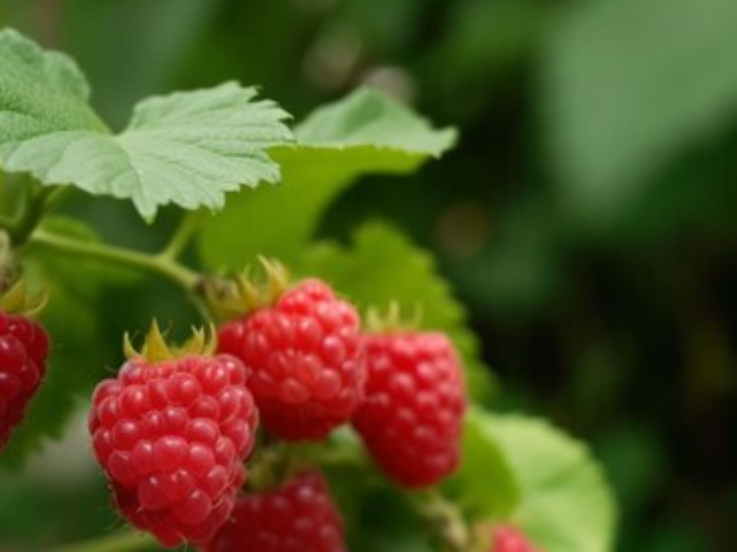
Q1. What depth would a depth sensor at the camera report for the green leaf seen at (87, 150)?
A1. 237 millimeters

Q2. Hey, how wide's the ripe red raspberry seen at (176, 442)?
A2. 19 millimeters

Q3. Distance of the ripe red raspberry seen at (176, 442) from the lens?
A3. 237 millimeters

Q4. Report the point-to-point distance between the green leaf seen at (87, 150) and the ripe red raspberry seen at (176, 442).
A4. 35 millimeters

